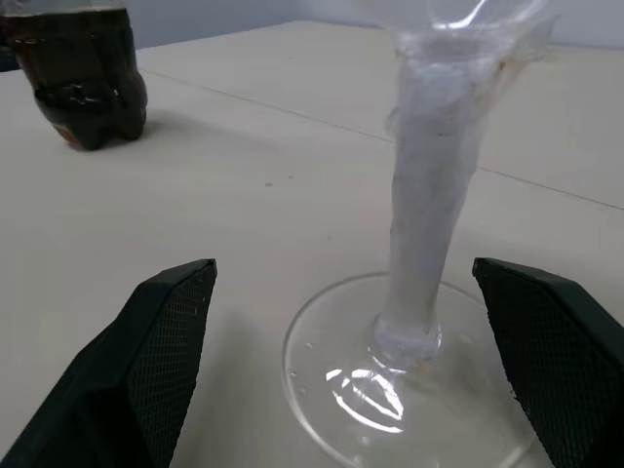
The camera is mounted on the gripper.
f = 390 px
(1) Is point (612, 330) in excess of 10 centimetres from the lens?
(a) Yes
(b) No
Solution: b
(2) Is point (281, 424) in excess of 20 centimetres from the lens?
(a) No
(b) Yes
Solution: a
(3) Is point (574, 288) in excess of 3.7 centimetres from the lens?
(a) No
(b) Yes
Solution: b
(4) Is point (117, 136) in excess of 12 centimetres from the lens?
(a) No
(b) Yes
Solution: b
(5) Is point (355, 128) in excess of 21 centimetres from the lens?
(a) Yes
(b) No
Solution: a
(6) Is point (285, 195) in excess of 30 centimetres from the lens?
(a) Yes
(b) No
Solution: b
